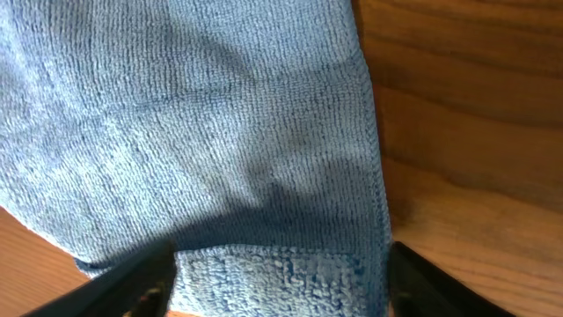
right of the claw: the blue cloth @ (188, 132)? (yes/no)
no

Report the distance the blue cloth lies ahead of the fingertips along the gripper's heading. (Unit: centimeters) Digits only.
4.1

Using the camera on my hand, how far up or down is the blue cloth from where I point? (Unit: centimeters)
3.1 up

